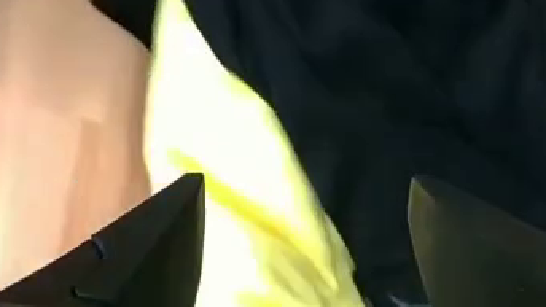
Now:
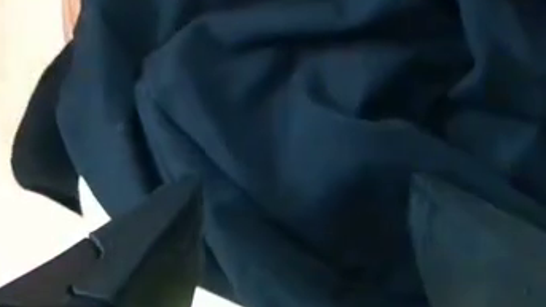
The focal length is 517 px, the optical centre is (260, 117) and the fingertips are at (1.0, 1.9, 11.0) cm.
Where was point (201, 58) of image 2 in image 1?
out of view
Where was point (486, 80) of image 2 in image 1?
[431, 12]
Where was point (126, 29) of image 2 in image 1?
out of view
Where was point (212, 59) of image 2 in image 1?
out of view
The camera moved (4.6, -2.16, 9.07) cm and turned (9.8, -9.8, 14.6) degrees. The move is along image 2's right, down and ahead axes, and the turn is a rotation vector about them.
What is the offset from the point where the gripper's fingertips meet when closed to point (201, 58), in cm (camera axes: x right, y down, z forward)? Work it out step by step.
In image 1: out of view, so can't triangulate
Depth by eye ~ 12.8 cm
Right of the camera = (x - centre x) * depth / focal length = (201 - 260) * 12.8 / 517 = -1.5 cm
Down from the camera = (y - centre y) * depth / focal length = (58 - 117) * 12.8 / 517 = -1.5 cm
Offset = (right, down, depth) - fingertips = (-1.5, -1.5, 12.8) - (1.0, 1.9, 11.0) = (-2.5, -3.4, 1.8) cm
Would the fingertips close on that exact spot? no
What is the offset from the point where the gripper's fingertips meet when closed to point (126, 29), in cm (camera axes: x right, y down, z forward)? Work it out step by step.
In image 1: out of view, so can't triangulate
Depth by eye ~ 14.0 cm
Right of the camera = (x - centre x) * depth / focal length = (126 - 260) * 14.0 / 517 = -3.6 cm
Down from the camera = (y - centre y) * depth / focal length = (29 - 117) * 14.0 / 517 = -2.4 cm
Offset = (right, down, depth) - fingertips = (-3.6, -2.4, 14.0) - (1.0, 1.9, 11.0) = (-4.6, -4.3, 3.0) cm
Would the fingertips close on that exact spot? no
